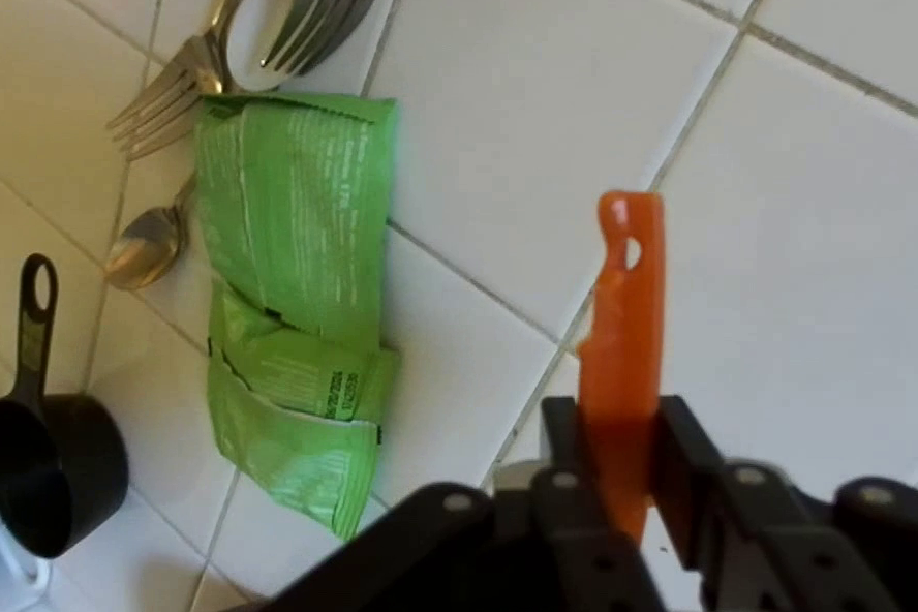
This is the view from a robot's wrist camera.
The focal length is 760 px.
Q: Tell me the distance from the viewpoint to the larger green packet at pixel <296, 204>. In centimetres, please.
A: about 28.8 cm
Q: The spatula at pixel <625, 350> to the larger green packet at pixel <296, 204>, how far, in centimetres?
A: about 17.4 cm
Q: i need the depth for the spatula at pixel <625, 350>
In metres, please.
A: about 0.157 m
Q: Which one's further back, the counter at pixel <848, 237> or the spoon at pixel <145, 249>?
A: the spoon
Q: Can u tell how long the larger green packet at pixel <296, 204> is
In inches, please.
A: about 6.8 in
